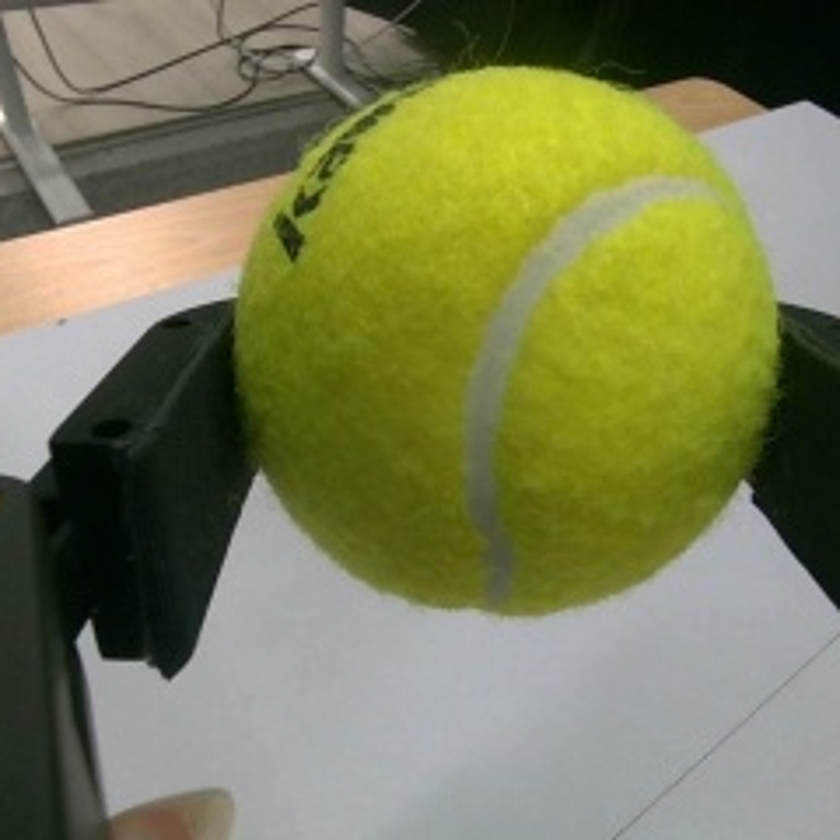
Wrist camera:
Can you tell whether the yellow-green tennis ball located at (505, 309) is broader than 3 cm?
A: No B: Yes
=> B
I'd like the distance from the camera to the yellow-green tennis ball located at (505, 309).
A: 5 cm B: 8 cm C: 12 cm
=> B
